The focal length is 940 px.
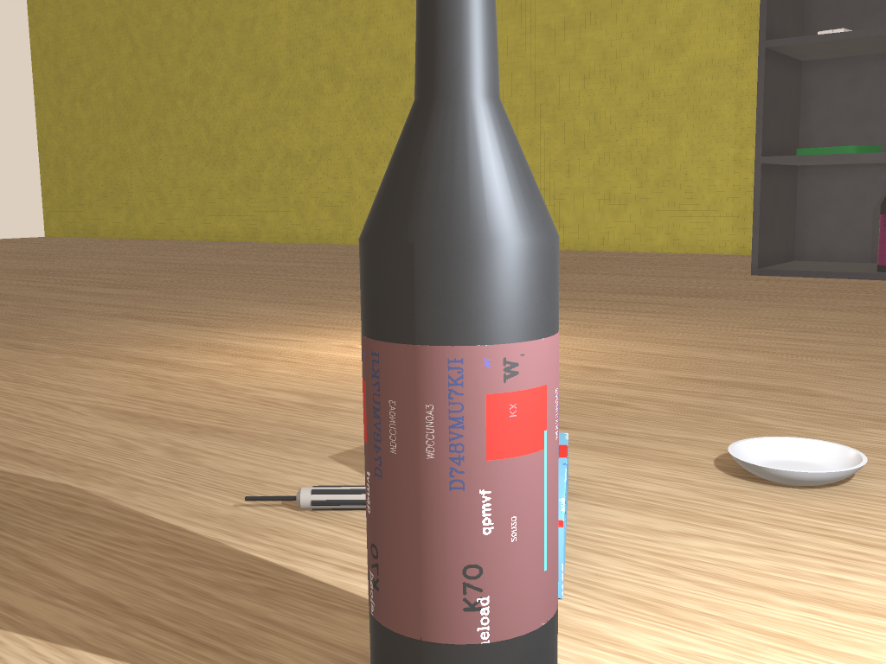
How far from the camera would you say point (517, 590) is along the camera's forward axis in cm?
34.3

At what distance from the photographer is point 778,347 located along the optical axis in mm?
1204

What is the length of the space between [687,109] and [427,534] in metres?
2.87

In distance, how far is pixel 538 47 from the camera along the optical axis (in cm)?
326.9

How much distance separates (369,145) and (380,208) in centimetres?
351.6

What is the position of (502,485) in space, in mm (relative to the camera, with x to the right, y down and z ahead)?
(21, 55, 334)

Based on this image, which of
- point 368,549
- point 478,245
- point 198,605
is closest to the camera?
point 478,245

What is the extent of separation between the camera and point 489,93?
338 millimetres

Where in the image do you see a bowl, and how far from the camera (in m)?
(797, 460), 0.689 m

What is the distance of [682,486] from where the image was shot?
64.6cm

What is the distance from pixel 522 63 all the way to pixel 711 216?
2.905 ft

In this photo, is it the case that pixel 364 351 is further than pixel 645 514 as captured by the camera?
No

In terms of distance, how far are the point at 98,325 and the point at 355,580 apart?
45.26 inches

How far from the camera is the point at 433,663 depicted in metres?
0.34

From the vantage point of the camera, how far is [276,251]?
11.541 ft

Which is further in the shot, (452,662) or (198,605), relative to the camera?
(198,605)

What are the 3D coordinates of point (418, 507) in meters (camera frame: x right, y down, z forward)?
(-0.009, 0.063, 0.336)

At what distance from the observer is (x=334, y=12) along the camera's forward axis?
3793 millimetres
